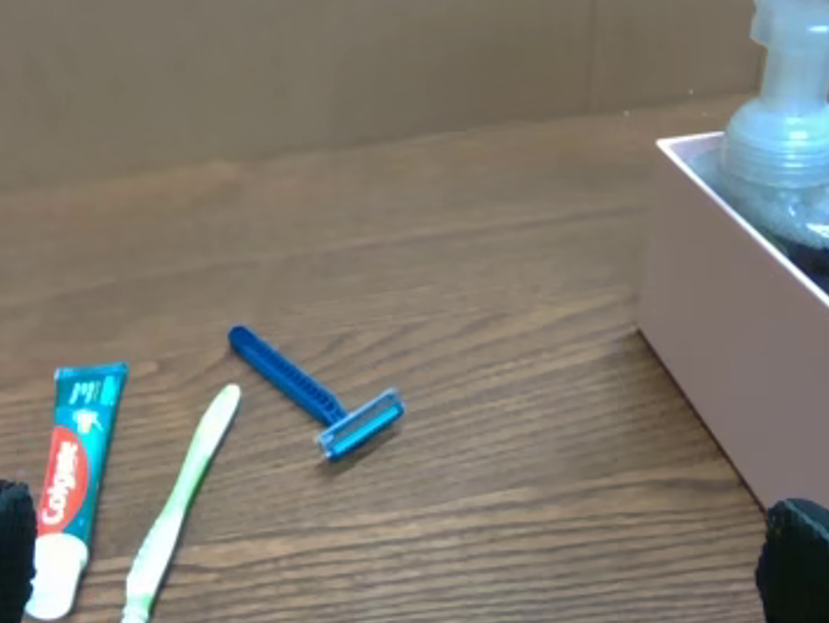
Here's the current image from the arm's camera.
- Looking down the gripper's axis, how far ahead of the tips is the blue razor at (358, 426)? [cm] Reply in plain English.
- Depth-wise, along the approach, the blue razor at (358, 426) lies in front of the fingers by 19.0cm.
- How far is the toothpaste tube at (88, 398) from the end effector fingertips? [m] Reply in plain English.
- The distance separating the toothpaste tube at (88, 398) from the fingertips is 0.301m.
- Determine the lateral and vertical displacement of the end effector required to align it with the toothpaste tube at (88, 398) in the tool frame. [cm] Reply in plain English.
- To line the gripper up with the toothpaste tube at (88, 398) in its own frame, it should move 14.4cm to the left and 14.6cm down.
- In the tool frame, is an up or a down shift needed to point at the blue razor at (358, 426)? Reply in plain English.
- In the end effector's frame, the vertical direction toward the blue razor at (358, 426) is down.
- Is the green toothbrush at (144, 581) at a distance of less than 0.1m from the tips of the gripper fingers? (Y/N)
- N
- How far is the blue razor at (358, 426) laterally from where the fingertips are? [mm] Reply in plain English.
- Laterally, the blue razor at (358, 426) lies away from the gripper tips by 15mm to the left.
